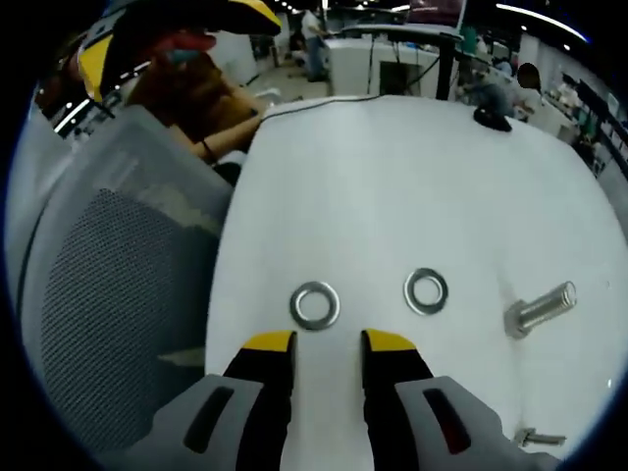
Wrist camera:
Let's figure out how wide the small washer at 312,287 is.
approximately 3.4 cm
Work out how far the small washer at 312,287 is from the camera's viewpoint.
approximately 14.5 cm
